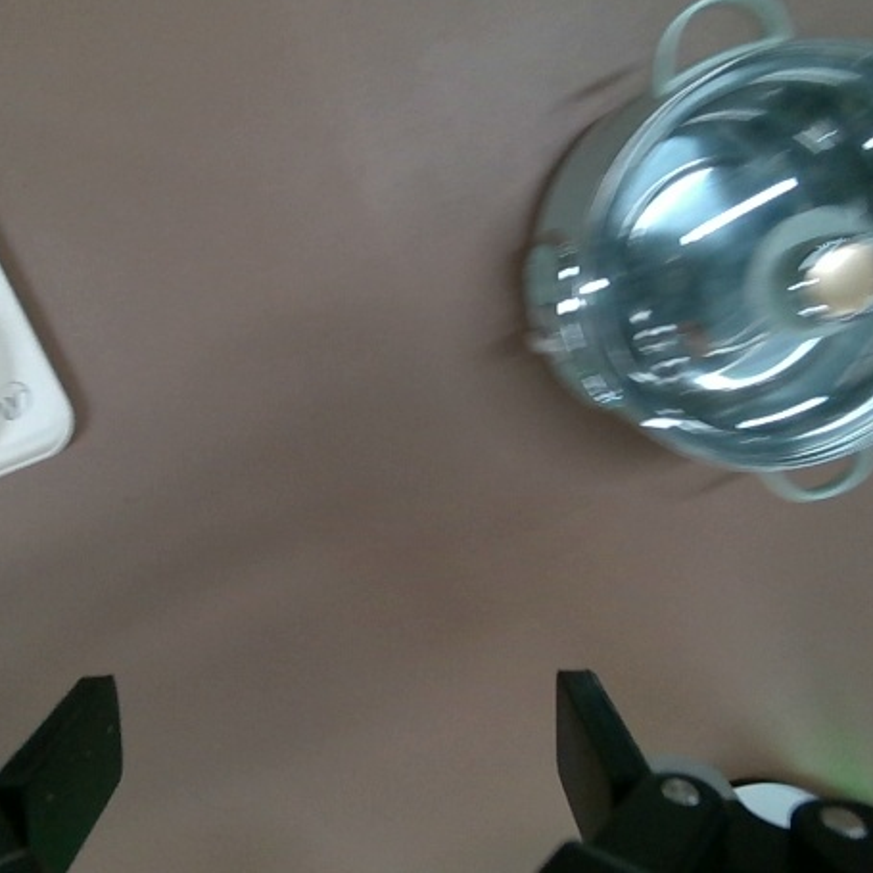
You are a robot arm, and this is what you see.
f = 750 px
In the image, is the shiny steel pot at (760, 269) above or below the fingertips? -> In the image, the shiny steel pot at (760, 269) is above the fingertips.
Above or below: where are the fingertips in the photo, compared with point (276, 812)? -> In the photo, the fingertips are above point (276, 812).
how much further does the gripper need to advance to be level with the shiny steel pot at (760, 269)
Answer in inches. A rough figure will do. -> Around 10in forward.
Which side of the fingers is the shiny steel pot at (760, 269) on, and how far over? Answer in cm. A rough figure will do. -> Estimate: 21cm right.
